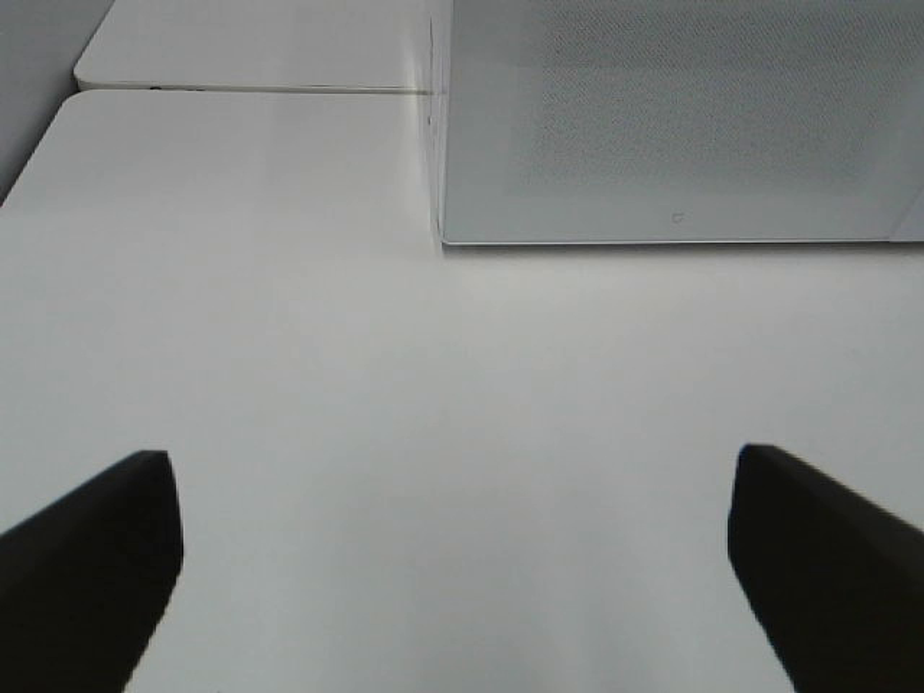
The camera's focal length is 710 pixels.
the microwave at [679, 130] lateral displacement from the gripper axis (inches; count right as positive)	+5.3
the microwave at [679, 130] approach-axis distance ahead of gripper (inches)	13.1
